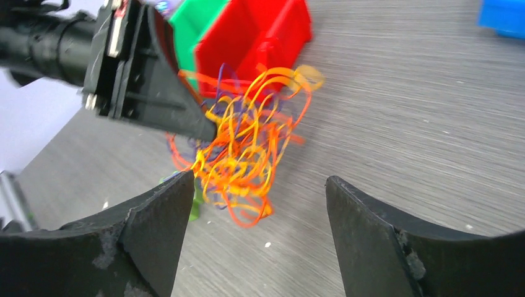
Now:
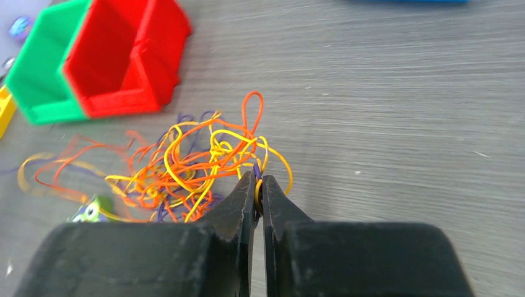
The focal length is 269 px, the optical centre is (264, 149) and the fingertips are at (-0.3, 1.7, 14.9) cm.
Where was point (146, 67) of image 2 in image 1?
[268, 62]
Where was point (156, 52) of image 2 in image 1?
[278, 51]
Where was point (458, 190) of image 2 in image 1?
out of view
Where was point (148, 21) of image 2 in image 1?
[281, 22]
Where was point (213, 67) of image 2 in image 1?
[325, 77]
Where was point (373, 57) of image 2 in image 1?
[516, 105]
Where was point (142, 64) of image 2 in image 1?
[266, 59]
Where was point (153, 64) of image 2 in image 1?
[274, 61]
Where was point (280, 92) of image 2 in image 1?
[393, 118]
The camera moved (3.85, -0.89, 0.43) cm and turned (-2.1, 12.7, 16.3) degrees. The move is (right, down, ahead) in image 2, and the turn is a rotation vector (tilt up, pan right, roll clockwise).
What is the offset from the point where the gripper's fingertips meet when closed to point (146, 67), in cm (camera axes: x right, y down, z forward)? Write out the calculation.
Match in image 1: (268, 62)
Lens distortion: small
With the camera's turn undone = (268, 62) rotated by (2.1, -12.7, -16.3) degrees = (181, 59)
Shift in x = 181 - 146 = 35 px
Pixels from centre = 181 - 264 = -83 px
Depth = (focal length * move right - pixels from centre * move ahead) / shift = (269 * 3.85 - (-83) * 0.43) / 35 = (1035.65 - (-35.69)) / 35 = 1071.34 / 35 = 30.6 cm
Right of the camera ≈ -13.6 cm
Down from the camera ≈ -9.4 cm
From the fingertips = (right, down, depth) - fingertips = (-13.6, -9.4, 30.6) - (-0.3, 1.7, 14.9) = (-13.3, -11.1, 15.7) cm
Between the fingers? no
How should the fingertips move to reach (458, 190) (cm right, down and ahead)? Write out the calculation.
Match in image 1: out of view, so can't triangulate
Depth ≈ 20.9 cm
Right of the camera ≈ 15.3 cm
Down from the camera ≈ 3.2 cm
From the fingertips = (right, down, depth) - fingertips = (15.3, 3.2, 20.9) - (-0.3, 1.7, 14.9) = (15.6, 1.5, 6.0) cm
Between the fingers? no
